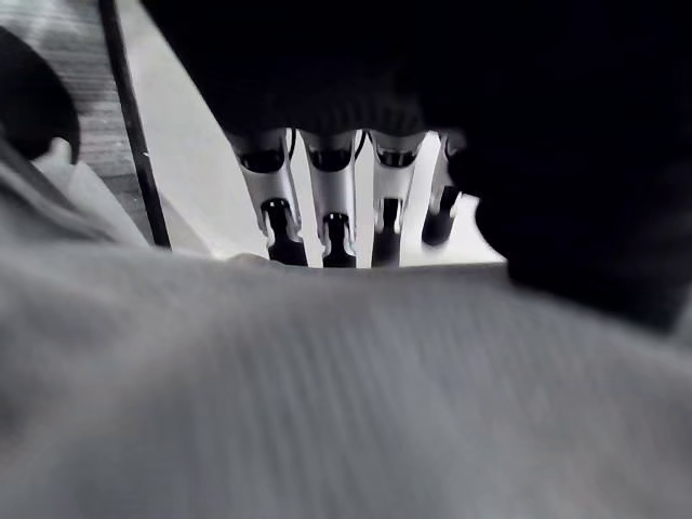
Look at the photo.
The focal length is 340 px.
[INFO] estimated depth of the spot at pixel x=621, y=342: 8 centimetres
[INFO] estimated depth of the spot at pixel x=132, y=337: 7 centimetres
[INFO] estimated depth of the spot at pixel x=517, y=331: 8 centimetres
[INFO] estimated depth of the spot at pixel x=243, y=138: 10 centimetres
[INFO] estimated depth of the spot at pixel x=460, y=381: 8 centimetres
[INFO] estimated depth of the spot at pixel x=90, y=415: 6 centimetres
